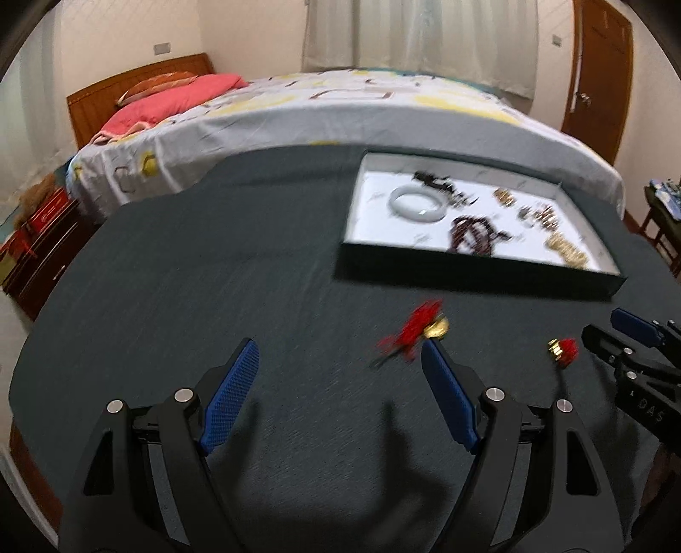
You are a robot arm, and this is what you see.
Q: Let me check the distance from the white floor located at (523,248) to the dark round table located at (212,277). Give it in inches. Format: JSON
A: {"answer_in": 12.7}
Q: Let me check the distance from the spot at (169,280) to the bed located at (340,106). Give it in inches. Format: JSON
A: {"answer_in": 18.4}
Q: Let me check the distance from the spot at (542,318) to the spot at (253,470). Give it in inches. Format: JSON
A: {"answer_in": 9.8}
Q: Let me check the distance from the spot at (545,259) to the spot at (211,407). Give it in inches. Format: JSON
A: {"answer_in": 12.4}
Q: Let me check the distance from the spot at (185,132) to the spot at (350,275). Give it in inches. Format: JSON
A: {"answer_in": 25.5}
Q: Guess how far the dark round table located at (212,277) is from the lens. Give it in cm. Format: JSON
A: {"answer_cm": 22.7}
